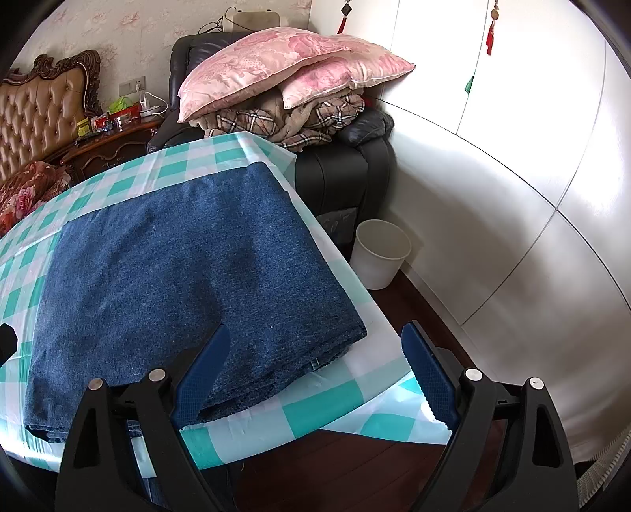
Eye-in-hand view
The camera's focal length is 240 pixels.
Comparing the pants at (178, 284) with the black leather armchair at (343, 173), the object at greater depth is the black leather armchair.
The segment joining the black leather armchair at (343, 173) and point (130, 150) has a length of 37.8 inches.
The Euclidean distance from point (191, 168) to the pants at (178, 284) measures 11.6 inches.
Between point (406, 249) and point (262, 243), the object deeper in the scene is point (406, 249).
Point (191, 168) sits 14.3 inches from the camera.
